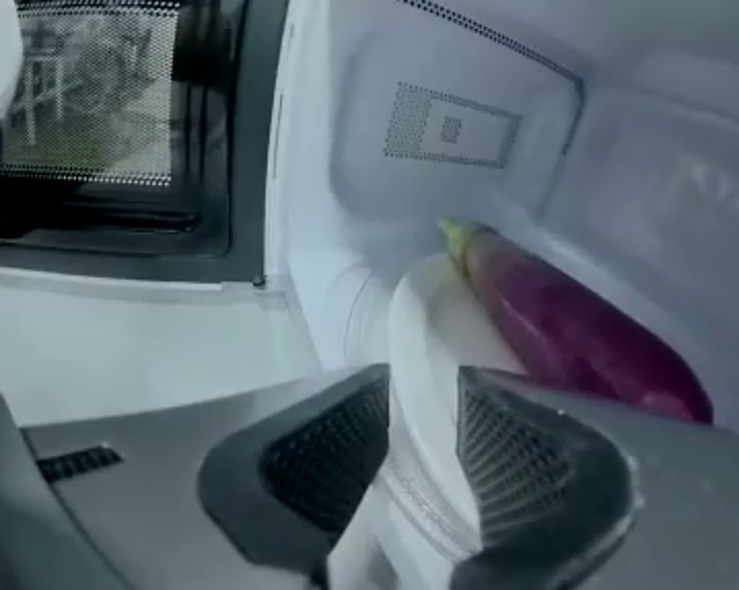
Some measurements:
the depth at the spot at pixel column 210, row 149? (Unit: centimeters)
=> 16.5 cm
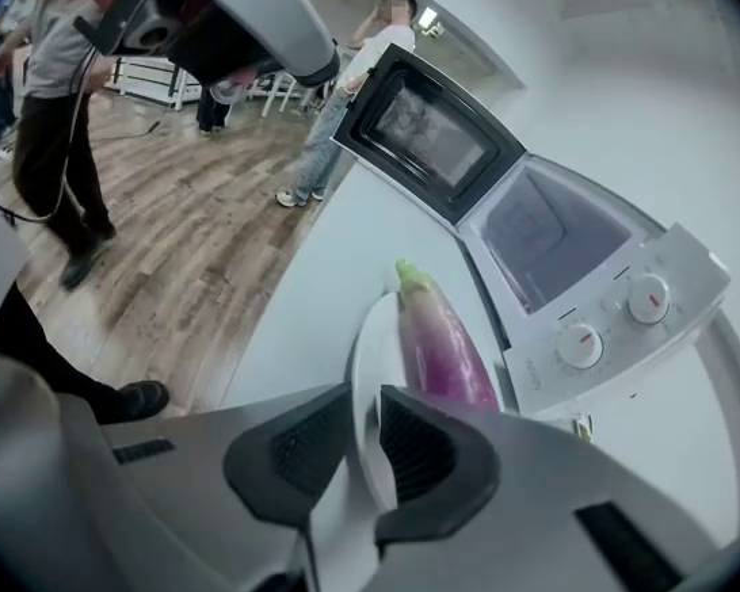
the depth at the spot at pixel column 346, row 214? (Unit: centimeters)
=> 23.7 cm
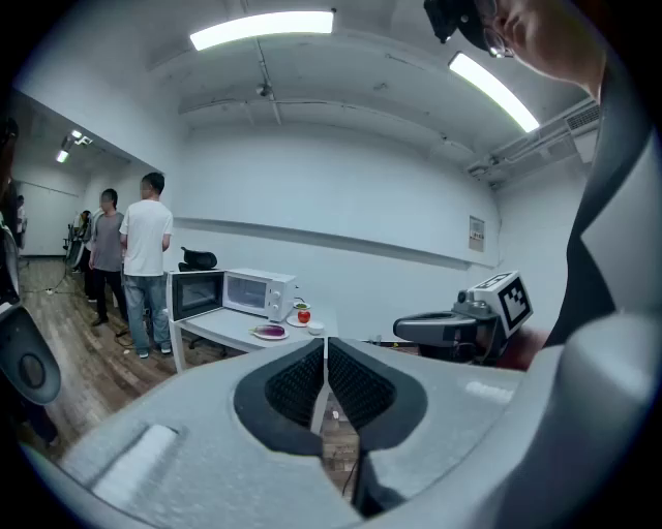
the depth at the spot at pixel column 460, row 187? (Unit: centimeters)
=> 202.9 cm
